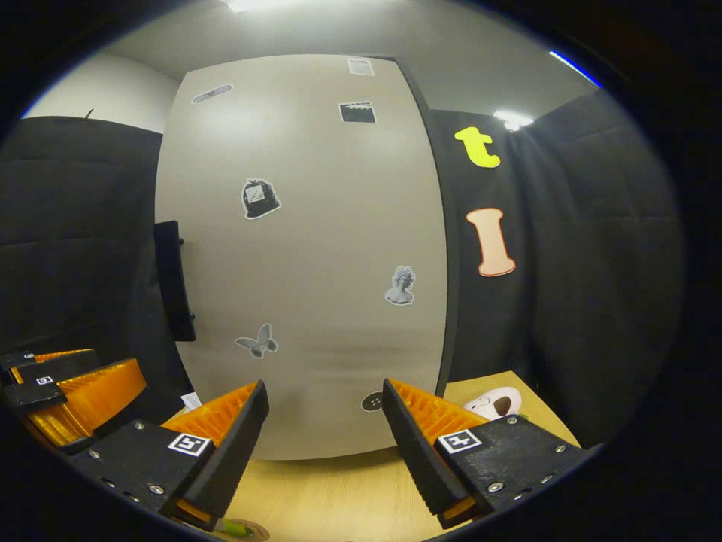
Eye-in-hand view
Question: How far from the camera would you say the point at (457, 327) is?
Options: 800 millimetres | 417 millimetres
Answer: 800 millimetres

Question: How far from the camera would you say the point at (340, 293) is?
Options: 444 millimetres | 156 millimetres | 749 millimetres | 263 millimetres
Answer: 263 millimetres

Question: How far from the camera would you say the point at (288, 219) is?
Options: 359 millimetres | 241 millimetres
Answer: 241 millimetres

Question: How far from the camera would you say the point at (429, 289) is?
Options: 547 millimetres | 1025 millimetres | 292 millimetres | 156 millimetres
Answer: 292 millimetres

Question: How far from the camera would you say the point at (378, 318) is?
Options: 278 millimetres | 143 millimetres
Answer: 278 millimetres

